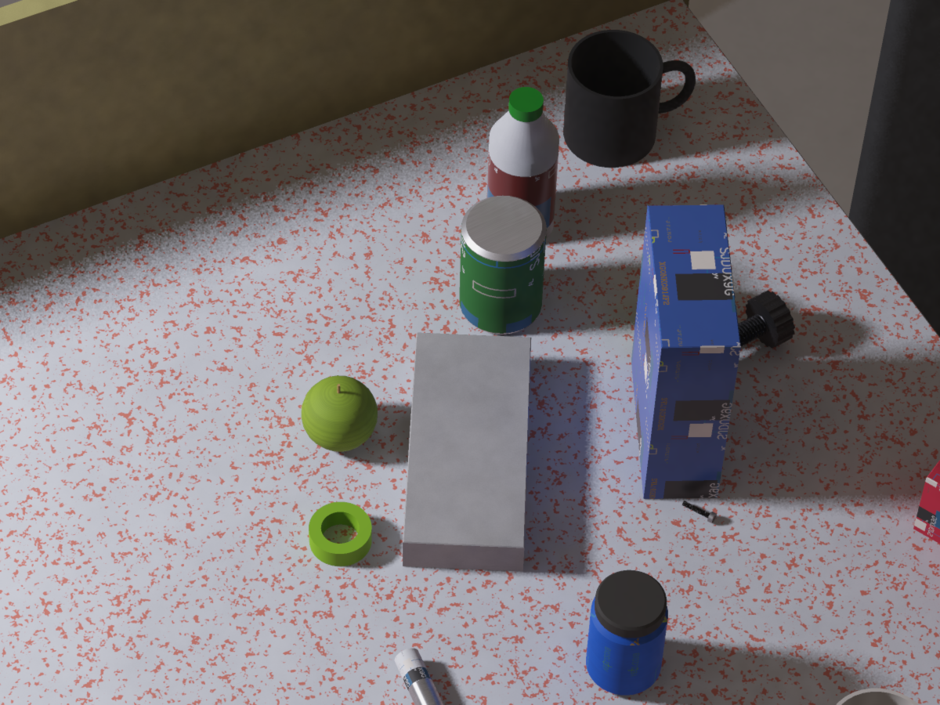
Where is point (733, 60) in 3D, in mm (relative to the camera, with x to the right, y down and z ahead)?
(374, -414, 3999)

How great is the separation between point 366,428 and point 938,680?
1.706 ft

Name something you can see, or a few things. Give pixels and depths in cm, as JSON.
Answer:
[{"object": "jar", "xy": [627, 632], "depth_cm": 219.9}, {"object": "bolt", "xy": [767, 320], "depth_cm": 247.2}]

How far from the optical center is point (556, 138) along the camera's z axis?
2485 mm

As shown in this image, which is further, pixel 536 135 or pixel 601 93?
pixel 601 93

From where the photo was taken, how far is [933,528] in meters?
2.362

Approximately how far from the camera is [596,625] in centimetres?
221.9

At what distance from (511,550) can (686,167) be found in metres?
0.483

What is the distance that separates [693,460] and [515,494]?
0.151m

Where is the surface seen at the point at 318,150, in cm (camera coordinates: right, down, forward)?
(-14.2, -18.8, 262.9)

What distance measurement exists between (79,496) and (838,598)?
0.644m

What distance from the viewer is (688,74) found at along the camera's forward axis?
2605 millimetres

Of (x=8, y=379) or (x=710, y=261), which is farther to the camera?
(x=8, y=379)

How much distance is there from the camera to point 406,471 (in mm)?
2408

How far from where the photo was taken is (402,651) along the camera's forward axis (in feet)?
7.461

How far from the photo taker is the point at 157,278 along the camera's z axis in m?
2.532

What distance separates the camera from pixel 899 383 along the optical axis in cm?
247.6

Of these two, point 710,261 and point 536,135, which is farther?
point 536,135
